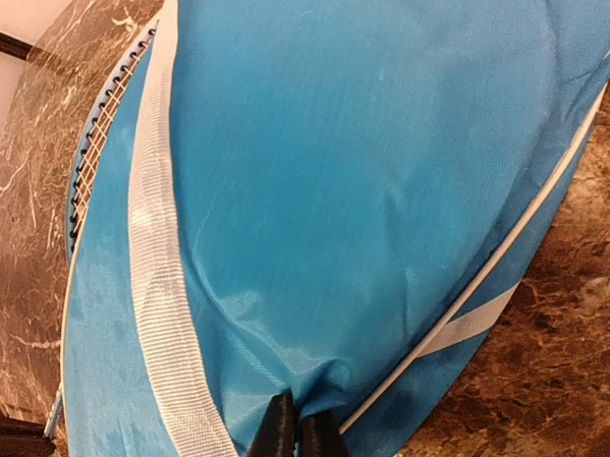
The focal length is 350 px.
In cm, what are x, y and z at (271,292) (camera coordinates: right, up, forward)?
(-1.2, -2.3, 12.5)

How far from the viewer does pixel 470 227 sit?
0.321 feet

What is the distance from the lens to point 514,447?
84mm

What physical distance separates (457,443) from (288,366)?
0.065 metres

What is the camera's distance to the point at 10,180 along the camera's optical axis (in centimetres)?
38.8

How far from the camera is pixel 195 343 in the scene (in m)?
0.137

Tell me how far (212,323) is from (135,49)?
195 millimetres

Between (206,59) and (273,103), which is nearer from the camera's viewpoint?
(273,103)

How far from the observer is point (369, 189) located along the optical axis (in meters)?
0.115

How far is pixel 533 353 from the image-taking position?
0.289 ft

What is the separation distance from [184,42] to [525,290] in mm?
197

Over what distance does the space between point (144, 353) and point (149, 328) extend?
0.050 ft

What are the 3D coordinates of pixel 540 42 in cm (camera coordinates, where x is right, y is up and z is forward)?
(8.2, 6.5, 9.1)

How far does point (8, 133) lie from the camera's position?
1.501ft

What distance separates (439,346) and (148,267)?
0.131 meters

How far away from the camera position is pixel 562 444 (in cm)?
7.6

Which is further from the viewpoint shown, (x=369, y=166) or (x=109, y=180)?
(x=109, y=180)

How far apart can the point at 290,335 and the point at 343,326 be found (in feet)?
0.065

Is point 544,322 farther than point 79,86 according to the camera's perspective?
No

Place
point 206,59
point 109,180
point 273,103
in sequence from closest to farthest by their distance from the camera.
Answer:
point 273,103
point 206,59
point 109,180

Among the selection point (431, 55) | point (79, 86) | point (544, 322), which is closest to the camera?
point (544, 322)

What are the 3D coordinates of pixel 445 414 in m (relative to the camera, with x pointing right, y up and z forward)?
(0.047, -0.061, 0.098)

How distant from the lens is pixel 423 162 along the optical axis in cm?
10.8
